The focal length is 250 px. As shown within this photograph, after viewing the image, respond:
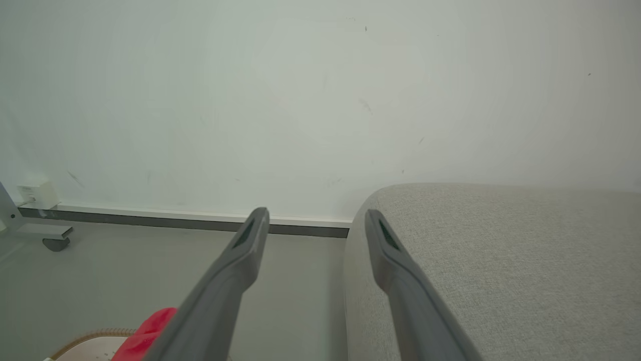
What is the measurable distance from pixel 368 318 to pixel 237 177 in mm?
572

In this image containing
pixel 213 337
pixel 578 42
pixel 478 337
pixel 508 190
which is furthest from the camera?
pixel 578 42

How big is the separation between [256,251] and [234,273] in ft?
0.043

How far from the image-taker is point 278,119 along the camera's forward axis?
0.636 metres

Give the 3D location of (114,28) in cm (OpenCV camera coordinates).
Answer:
(-48.1, -40.7, 53.5)

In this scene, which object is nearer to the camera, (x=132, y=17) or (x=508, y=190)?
(x=508, y=190)

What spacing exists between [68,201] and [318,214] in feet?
2.823

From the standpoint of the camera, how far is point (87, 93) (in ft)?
2.006

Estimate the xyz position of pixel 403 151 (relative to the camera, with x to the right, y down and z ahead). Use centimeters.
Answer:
(23.0, -13.6, 66.7)

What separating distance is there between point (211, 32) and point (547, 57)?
30.71 inches

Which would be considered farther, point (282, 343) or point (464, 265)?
point (282, 343)

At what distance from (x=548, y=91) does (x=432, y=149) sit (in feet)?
0.989

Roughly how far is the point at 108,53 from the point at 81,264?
0.588 m

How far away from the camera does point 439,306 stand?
6.4 cm

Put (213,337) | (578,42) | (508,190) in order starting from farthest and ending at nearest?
(578,42)
(508,190)
(213,337)

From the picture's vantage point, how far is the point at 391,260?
8.0cm

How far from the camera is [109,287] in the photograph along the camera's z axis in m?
0.626

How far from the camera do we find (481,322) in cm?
21.7

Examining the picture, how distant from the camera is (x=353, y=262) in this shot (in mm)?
422

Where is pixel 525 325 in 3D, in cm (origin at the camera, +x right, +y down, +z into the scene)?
(18.4, 11.1, 20.6)

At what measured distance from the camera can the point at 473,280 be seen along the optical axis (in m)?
0.253

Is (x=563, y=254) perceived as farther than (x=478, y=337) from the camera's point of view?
Yes

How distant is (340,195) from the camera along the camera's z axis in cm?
75.0
